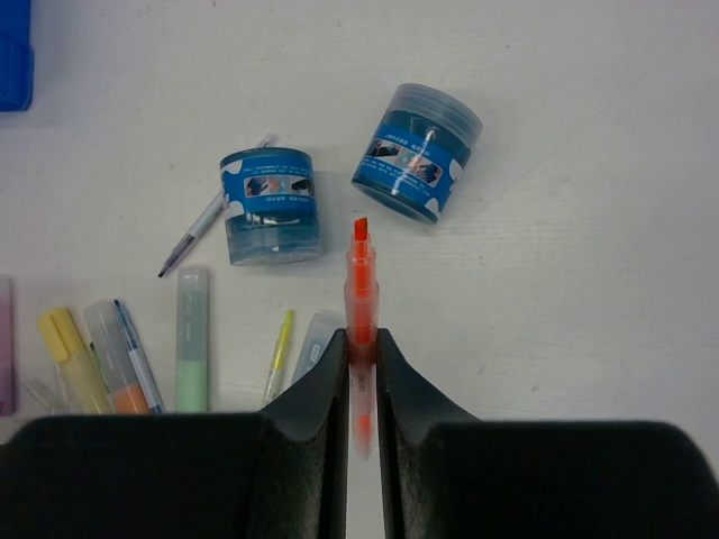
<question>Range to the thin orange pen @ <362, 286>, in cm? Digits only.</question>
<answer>12.0</answer>
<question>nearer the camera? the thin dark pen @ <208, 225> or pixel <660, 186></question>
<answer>pixel <660, 186></answer>
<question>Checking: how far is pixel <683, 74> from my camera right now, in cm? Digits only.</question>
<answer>30.2</answer>
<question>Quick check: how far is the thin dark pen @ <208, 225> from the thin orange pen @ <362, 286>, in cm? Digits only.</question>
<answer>26.7</answer>
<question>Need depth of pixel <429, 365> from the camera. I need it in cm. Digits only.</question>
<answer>32.4</answer>
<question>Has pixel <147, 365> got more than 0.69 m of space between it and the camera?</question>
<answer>No.</answer>
